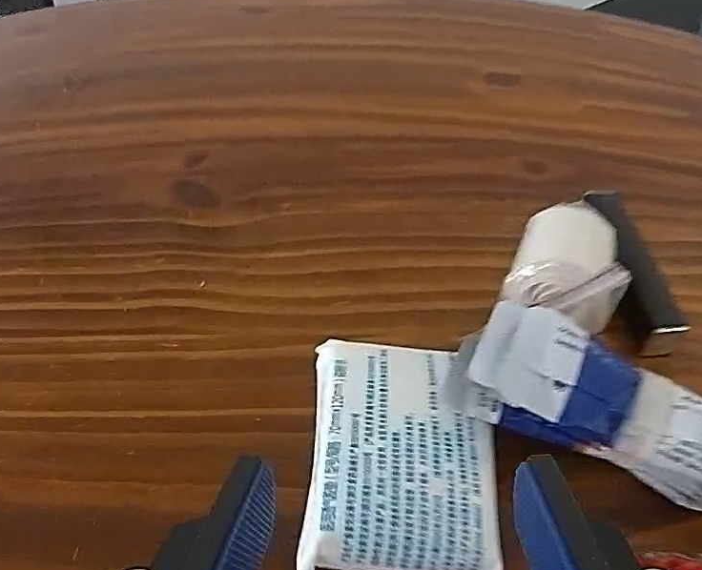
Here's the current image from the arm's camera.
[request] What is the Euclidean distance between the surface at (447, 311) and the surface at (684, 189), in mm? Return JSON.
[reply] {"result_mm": 181}
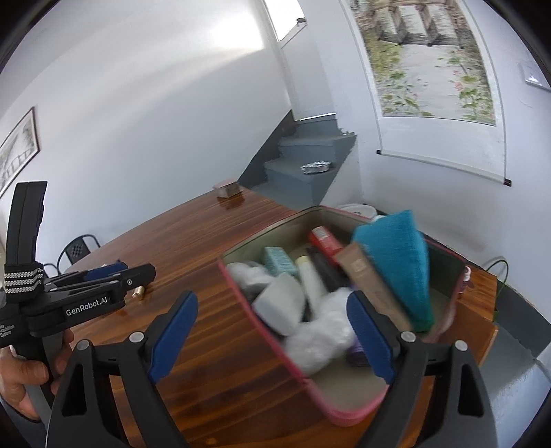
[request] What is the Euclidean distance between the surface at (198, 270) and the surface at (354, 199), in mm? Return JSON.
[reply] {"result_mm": 1356}
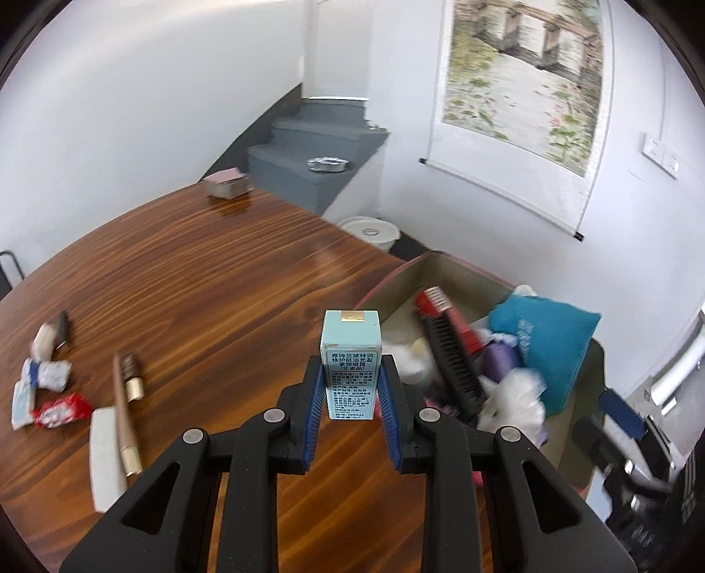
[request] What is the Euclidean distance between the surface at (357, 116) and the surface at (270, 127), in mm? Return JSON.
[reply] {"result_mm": 706}
